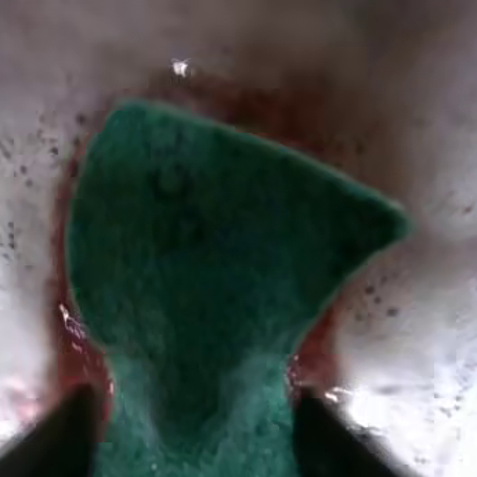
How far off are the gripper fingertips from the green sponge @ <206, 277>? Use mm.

29

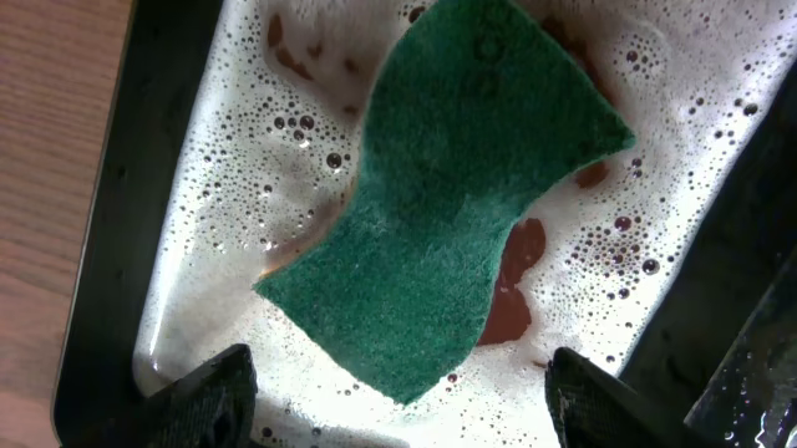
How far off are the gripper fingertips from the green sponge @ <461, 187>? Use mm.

53

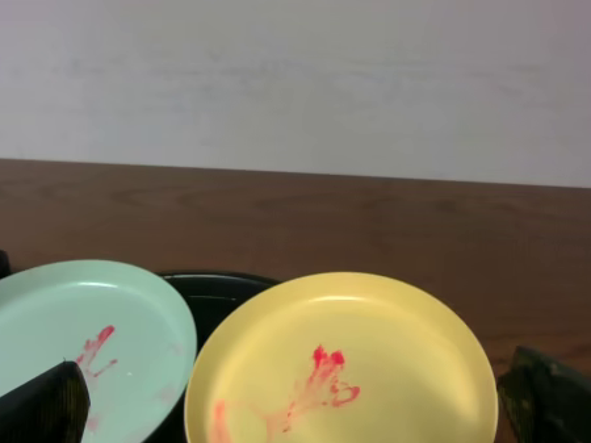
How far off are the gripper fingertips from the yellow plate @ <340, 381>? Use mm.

200

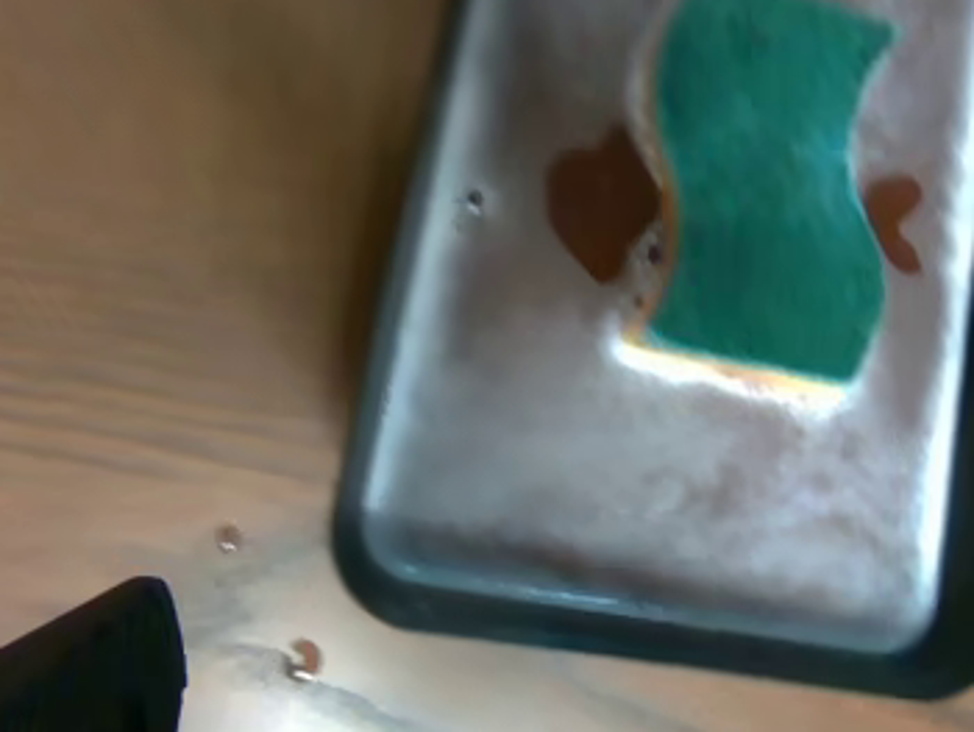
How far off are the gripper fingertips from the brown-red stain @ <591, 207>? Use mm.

187

